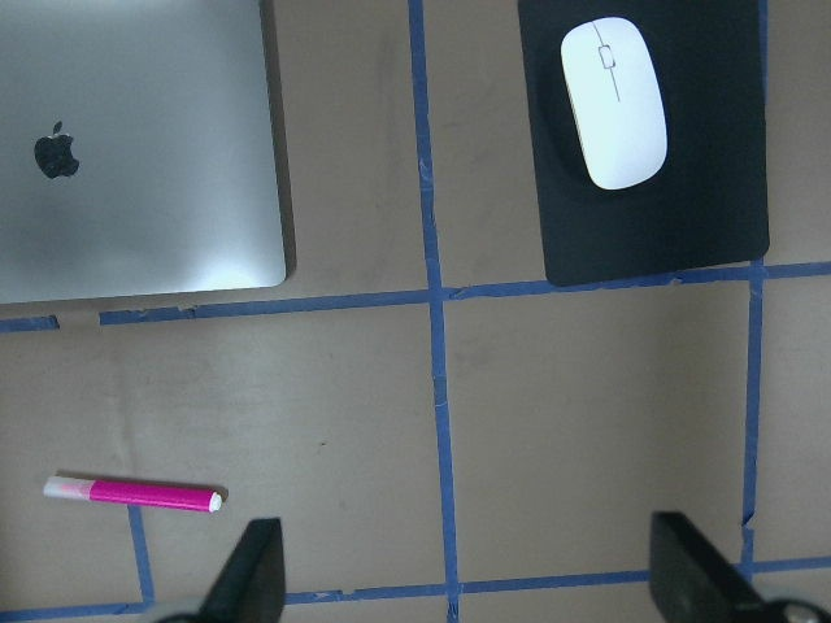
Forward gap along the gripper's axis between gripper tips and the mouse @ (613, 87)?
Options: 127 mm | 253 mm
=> 253 mm
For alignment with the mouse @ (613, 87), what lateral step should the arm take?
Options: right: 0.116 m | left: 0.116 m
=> right: 0.116 m
